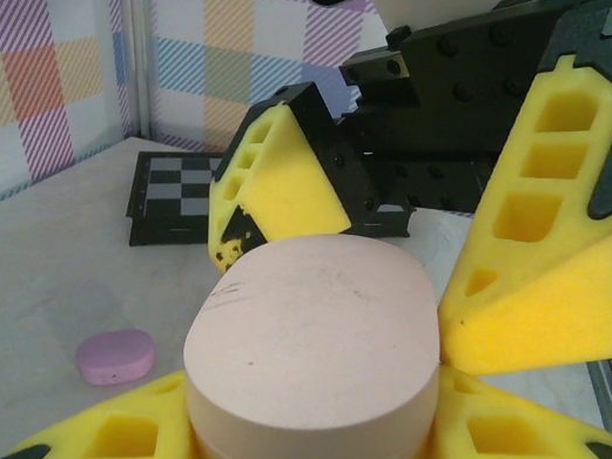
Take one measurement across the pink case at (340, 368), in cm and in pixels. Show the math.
Physical size ~ 3.4 cm
Endpoints: (186, 368), (438, 368)
Size in pixels = 438 - 186 = 252 px
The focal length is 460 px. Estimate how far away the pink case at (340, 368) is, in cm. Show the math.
Depth = focal length * physical size / size in pixels = 460 * 3.4 / 252 = 6.2 cm
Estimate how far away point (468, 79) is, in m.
0.14
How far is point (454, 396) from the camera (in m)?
0.07
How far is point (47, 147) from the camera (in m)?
0.68
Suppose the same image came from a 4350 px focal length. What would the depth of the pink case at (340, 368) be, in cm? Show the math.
Depth = focal length * physical size / size in pixels = 4350 * 3.4 / 252 = 58.7 cm
